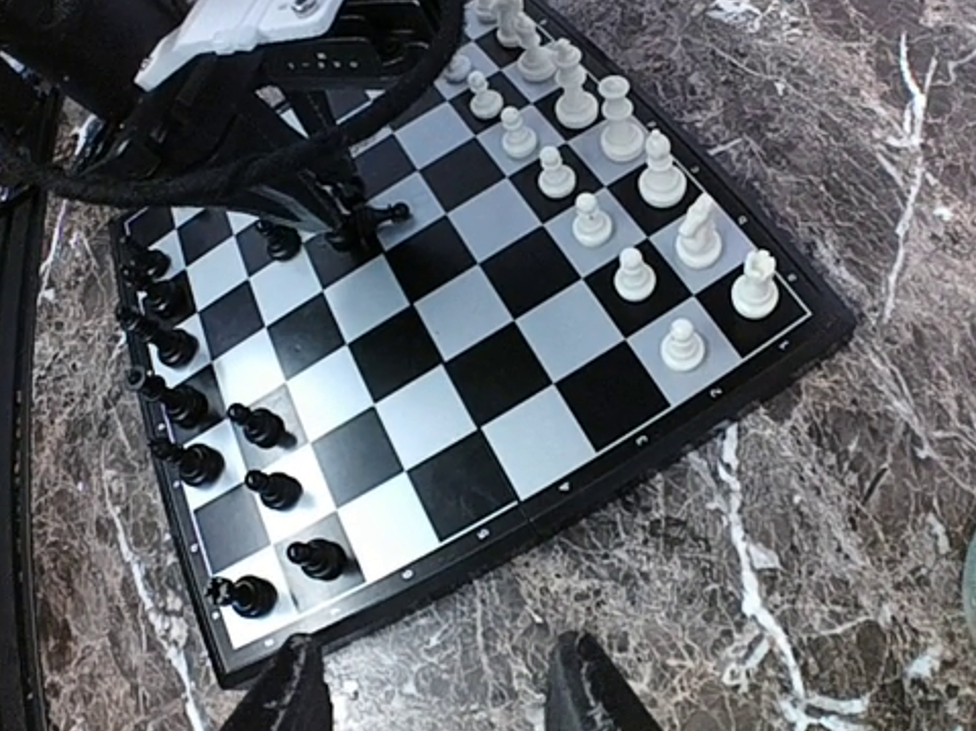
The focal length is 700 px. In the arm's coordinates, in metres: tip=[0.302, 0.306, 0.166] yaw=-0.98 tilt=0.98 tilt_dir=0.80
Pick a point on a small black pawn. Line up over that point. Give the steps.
Small black pawn: pixel (320, 558)
Where the gripper would land: (570, 658)
Offset right in the picture ~ -0.088 m
Offset up in the picture ~ 0.038 m
Picture right, in the arm's axes = (cos(yaw), sin(yaw)) = (cos(-0.98), sin(-0.98)) = (0.557, -0.830)
Picture up, in the arm's axes = (-sin(yaw), cos(yaw)) = (0.830, 0.557)
Move = offset right * picture right + offset up * picture up = -0.088 * (0.557, -0.830) + 0.038 * (0.830, 0.557) = (-0.017, 0.094) m
Target = tip + move = (0.302, 0.306) + (-0.017, 0.094) = (0.285, 0.400) m
Length of the move = sqrt((-0.017)**2 + 0.094**2) = 0.096 m
Lined up before moving (within 0.02 m)? 0.096 >= 0.02, so no
